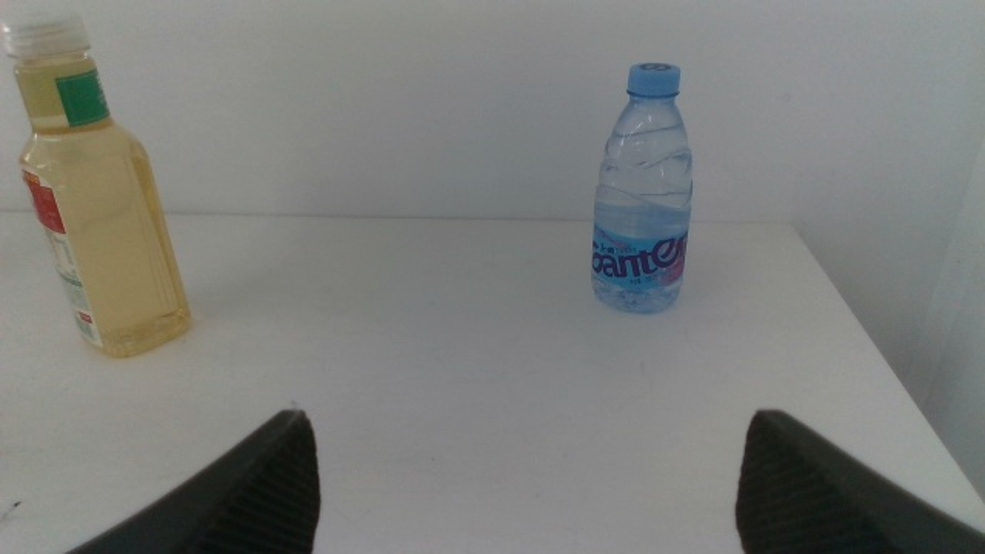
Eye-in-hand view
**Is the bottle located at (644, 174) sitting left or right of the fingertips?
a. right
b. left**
a. right

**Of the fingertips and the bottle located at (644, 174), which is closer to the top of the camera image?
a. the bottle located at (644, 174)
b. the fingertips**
a. the bottle located at (644, 174)

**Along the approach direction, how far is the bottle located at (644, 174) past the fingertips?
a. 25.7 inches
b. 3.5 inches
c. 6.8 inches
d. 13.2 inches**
d. 13.2 inches

